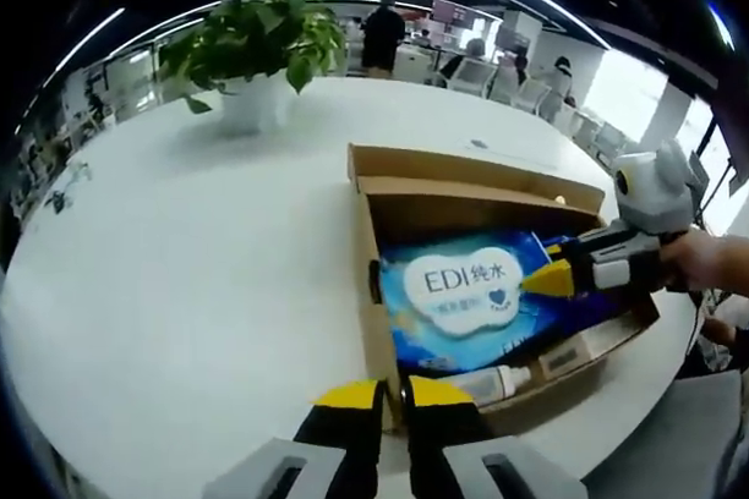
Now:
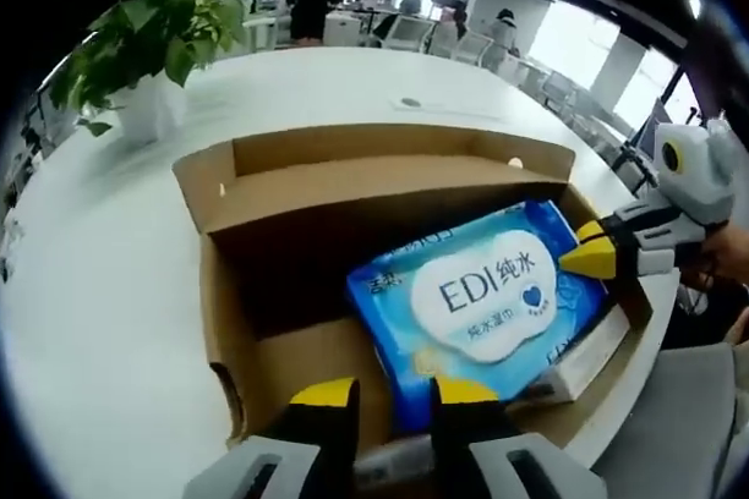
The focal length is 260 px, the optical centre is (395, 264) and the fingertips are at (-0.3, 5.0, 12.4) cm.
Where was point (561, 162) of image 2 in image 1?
[593, 199]
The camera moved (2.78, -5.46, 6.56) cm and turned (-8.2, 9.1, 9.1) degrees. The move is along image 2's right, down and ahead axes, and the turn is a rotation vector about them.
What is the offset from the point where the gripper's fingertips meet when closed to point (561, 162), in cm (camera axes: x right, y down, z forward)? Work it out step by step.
In image 1: (593, 199)
Lens distortion: too large to triangulate
Depth by eye ≈ 21.4 cm
Right of the camera ≈ 17.3 cm
Down from the camera ≈ -10.7 cm
From the fingertips = (right, down, depth) - fingertips = (17.3, -10.7, 21.4) - (-0.3, 5.0, 12.4) = (17.6, -15.7, 9.0) cm
Would closing now pinch that exact spot? no
